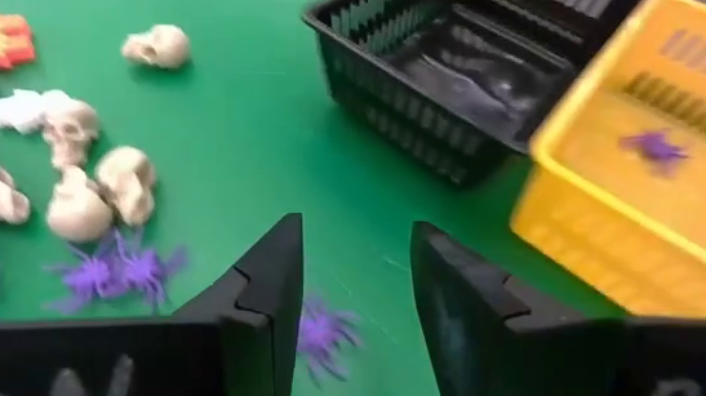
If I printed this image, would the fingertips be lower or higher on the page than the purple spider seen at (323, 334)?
higher
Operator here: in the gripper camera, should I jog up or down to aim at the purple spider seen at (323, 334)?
down
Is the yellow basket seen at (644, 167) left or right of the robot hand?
right
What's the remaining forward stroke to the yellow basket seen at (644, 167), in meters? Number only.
0.094
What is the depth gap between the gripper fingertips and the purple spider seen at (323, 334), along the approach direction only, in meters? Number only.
0.027
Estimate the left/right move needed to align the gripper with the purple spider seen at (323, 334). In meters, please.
left: 0.009
